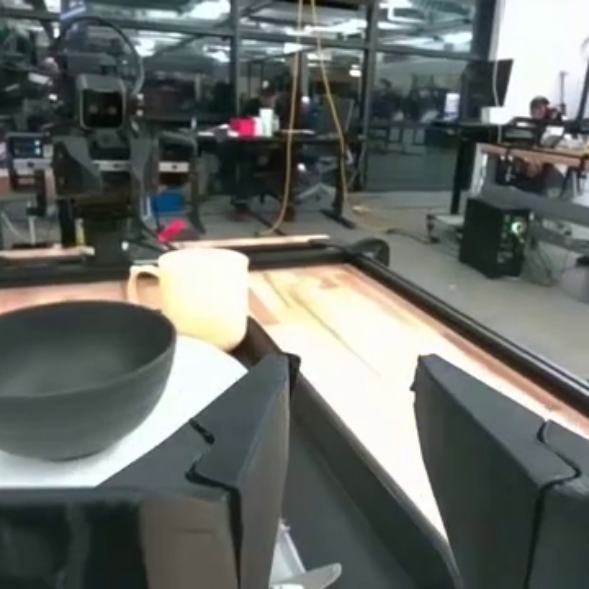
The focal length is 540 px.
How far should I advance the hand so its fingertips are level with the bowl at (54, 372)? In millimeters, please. Approximately 257 mm.
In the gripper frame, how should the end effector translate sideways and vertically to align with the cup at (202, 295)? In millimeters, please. To line the gripper up with the cup at (202, 295) in its own frame, it should move 114 mm left and 119 mm down.
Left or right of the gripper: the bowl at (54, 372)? Going by the photo, left.
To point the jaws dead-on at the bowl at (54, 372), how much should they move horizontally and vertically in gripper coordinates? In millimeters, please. Move the gripper 205 mm left and 140 mm down.
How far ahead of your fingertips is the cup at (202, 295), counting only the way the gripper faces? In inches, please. 14.4 in in the pointing direction.
